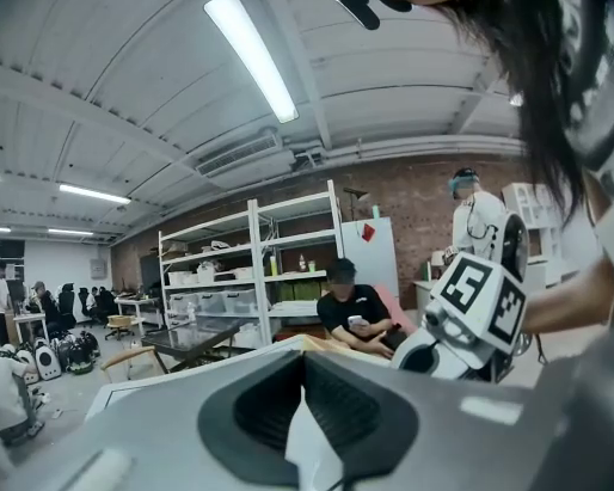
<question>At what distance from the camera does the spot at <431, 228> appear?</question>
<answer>2311 millimeters</answer>
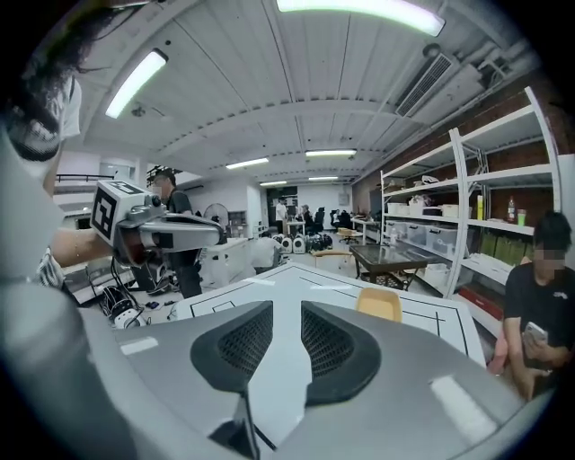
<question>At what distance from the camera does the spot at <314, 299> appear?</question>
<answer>438 millimeters</answer>
